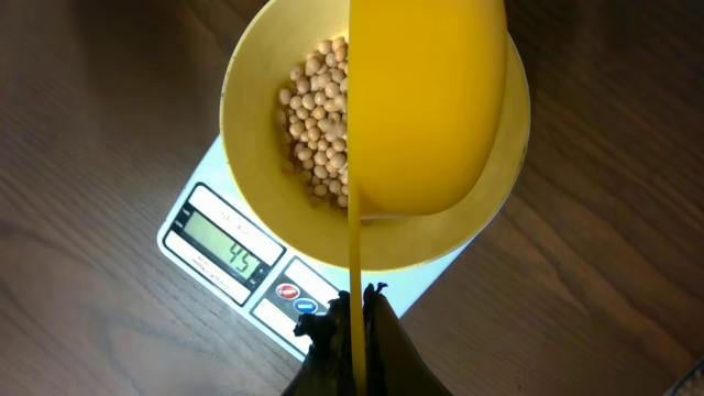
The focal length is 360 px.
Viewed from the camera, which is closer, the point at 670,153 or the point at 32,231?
the point at 670,153

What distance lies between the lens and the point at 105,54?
227 millimetres

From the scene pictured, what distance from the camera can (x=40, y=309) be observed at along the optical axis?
26.6 centimetres

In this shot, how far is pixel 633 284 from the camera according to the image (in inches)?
8.57

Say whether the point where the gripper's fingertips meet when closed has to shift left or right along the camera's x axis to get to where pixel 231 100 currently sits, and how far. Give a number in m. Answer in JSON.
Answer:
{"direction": "left", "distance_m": 0.047}

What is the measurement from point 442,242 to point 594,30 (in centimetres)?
15.6

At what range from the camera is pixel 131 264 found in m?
0.252

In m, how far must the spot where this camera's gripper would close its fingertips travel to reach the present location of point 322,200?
0.091

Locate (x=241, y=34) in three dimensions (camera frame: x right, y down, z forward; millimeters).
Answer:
(-65, -98, 216)

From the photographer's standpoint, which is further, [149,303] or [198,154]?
[149,303]

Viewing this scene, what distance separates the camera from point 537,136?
0.685ft

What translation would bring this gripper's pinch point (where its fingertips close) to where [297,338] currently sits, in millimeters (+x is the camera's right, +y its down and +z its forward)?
(-33, 57, 136)

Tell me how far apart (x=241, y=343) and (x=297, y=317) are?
0.059 metres

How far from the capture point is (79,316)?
26.4cm

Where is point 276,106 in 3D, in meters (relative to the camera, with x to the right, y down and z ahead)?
(-0.034, -0.043, 0.169)

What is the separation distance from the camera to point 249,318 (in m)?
0.234

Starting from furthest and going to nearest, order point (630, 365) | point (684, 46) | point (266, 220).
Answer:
1. point (630, 365)
2. point (684, 46)
3. point (266, 220)

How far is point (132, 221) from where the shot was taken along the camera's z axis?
0.806ft

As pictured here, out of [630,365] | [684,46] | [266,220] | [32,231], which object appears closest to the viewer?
[266,220]

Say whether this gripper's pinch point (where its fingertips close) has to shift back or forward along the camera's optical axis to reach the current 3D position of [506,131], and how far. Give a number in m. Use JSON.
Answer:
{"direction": "forward", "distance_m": 0.039}

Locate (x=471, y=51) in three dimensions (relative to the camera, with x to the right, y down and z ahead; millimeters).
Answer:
(29, -34, 84)

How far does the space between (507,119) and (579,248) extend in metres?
0.132

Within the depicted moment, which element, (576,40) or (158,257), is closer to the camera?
(576,40)

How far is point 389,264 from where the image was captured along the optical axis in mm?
146

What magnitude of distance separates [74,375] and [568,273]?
1.198 feet

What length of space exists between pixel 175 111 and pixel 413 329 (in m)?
0.211

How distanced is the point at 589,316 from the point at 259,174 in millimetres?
220
